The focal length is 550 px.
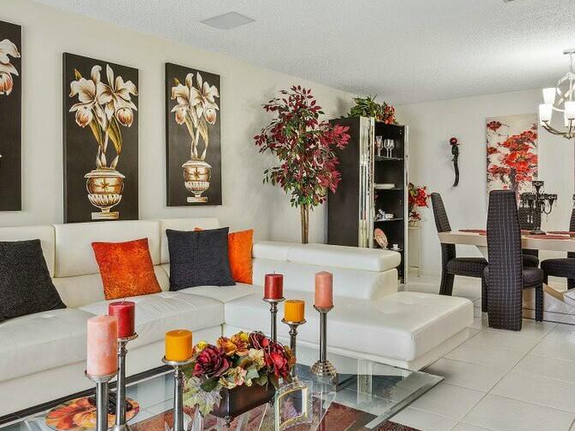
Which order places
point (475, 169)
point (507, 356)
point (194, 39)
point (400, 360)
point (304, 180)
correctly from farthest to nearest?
point (475, 169), point (304, 180), point (194, 39), point (507, 356), point (400, 360)

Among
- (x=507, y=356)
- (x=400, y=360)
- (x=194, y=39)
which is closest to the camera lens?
(x=400, y=360)

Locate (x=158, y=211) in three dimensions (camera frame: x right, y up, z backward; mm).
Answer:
(-1014, 43, -4379)

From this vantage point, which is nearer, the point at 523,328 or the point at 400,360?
the point at 400,360

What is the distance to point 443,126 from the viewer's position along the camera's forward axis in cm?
703

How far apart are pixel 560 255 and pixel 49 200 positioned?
17.6 ft

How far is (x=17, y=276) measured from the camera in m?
3.00

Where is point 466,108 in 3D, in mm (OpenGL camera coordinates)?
(2262, 1352, -6799)

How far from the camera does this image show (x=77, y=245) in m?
3.55

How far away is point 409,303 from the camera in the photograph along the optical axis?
3494 mm

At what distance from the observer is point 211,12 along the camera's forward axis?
146 inches

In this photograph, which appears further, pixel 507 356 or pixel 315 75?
pixel 315 75

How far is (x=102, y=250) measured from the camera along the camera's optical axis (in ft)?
11.7

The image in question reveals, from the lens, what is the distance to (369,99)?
621 cm

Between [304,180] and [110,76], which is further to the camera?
[304,180]

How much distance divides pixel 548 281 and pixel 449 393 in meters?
4.18

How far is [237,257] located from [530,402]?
2.23 meters

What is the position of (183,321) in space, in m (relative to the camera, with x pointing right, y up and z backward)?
(-0.61, -0.61, -3.30)

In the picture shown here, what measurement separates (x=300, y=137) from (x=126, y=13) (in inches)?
76.6

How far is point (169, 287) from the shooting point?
12.9ft

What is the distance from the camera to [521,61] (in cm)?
490

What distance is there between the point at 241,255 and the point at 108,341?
8.87ft

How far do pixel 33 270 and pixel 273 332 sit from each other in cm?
149
